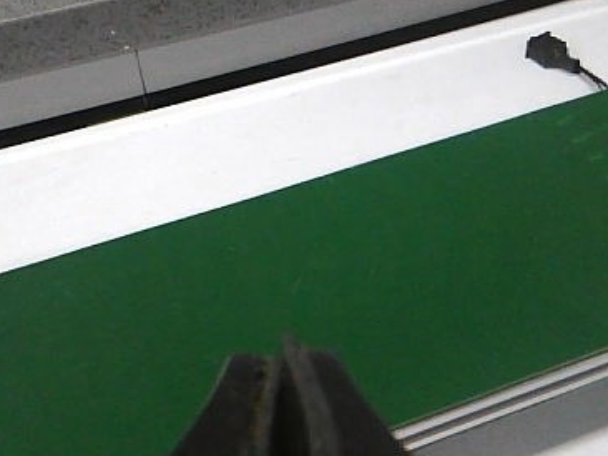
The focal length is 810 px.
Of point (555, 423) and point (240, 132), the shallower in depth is point (555, 423).
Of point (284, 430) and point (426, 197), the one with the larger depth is point (426, 197).
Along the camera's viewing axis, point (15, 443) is 33.5 centimeters out.
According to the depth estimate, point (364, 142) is 55.1 centimeters from the camera.
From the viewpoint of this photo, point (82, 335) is 37.0 centimeters away.
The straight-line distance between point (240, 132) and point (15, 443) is 28.7 centimeters.
